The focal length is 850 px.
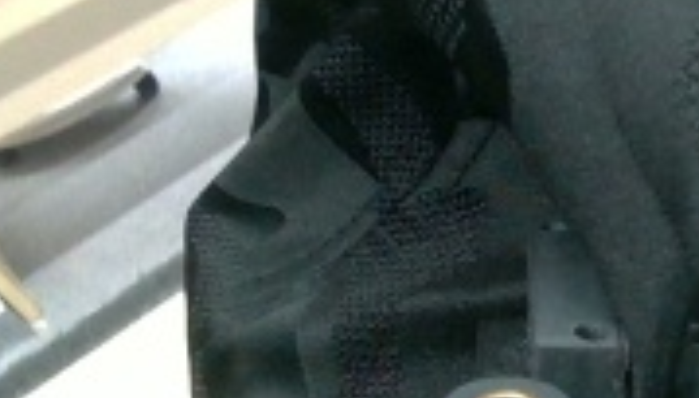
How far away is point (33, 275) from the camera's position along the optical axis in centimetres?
175.4

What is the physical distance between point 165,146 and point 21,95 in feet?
1.54

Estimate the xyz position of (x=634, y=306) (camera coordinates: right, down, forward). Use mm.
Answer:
(29, 11, 83)

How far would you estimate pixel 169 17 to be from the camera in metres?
1.57

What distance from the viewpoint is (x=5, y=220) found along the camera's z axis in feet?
6.33

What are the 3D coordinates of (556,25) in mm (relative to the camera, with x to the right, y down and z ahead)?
(22, -19, 89)

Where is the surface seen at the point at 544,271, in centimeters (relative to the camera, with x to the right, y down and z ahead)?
(2.2, 0.8, 9.4)

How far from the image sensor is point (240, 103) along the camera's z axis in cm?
197.5

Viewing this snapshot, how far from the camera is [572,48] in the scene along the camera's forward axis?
0.09 meters

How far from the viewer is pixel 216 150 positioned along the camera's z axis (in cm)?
187.5

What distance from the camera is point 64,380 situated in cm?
61.9

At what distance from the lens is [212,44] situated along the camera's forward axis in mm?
2213

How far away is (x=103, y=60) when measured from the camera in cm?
154.3
